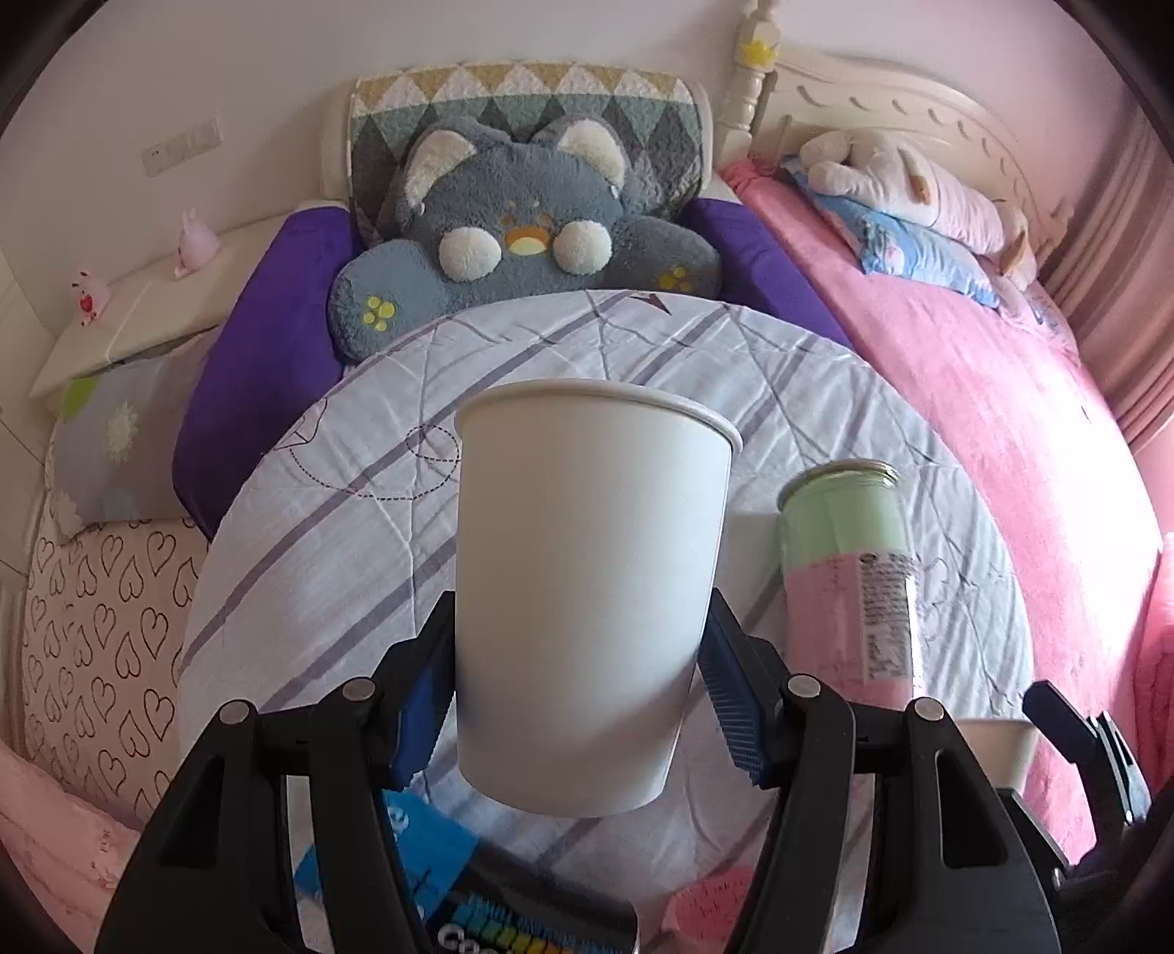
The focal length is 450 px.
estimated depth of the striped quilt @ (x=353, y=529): 20.3 cm
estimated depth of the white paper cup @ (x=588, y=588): 8.3 cm
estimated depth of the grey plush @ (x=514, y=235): 63.2 cm
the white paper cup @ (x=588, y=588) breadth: 5.6 cm
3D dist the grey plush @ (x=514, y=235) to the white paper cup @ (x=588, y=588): 69.1 cm
